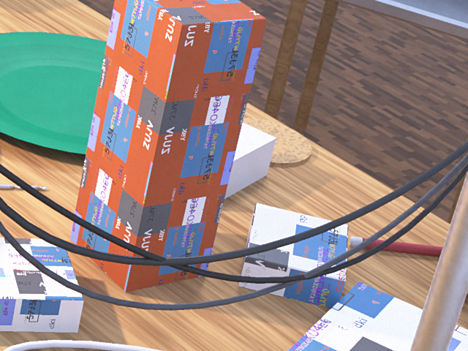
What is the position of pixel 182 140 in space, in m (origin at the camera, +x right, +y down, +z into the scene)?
(-0.035, -0.024, 0.986)

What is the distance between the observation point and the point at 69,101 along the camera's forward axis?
1276 millimetres

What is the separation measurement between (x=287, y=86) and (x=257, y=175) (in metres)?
2.078

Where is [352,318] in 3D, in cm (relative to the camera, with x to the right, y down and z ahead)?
(8.5, 10.2, 104.2)

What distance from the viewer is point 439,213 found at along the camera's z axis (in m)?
2.876

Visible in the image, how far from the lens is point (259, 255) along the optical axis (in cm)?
105.9

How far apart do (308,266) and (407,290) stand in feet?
0.323

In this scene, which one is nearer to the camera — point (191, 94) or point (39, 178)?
point (191, 94)

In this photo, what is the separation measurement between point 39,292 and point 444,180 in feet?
0.994

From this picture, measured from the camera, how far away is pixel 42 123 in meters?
1.226

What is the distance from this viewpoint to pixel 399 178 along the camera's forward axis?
117.48 inches

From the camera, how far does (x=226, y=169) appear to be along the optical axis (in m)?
1.026

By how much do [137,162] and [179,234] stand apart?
0.223ft

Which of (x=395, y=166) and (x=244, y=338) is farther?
(x=395, y=166)

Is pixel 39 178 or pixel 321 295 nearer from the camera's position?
pixel 321 295

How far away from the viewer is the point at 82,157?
119.5 cm

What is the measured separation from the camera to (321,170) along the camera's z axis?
4.172 feet
